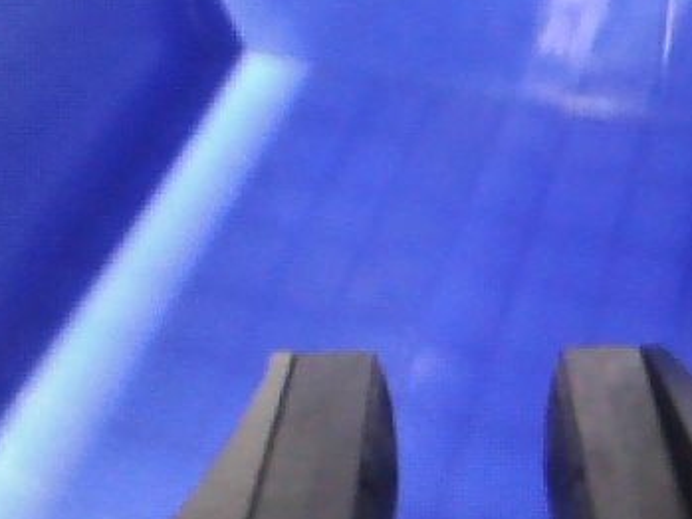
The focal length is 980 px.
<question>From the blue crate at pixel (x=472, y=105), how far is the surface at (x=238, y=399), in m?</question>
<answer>about 0.17 m</answer>
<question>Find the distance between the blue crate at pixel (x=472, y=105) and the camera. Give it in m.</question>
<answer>about 0.44 m</answer>
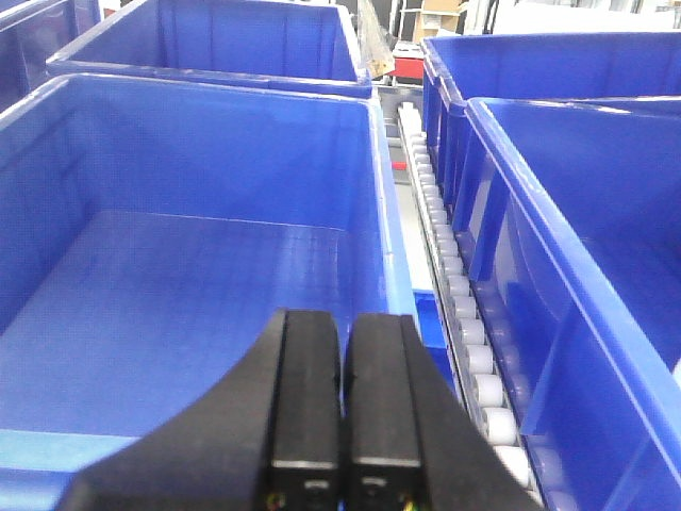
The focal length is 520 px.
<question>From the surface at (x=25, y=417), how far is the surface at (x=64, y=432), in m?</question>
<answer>about 0.03 m</answer>
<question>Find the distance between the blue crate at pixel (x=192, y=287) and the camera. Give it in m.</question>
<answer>about 0.52 m</answer>
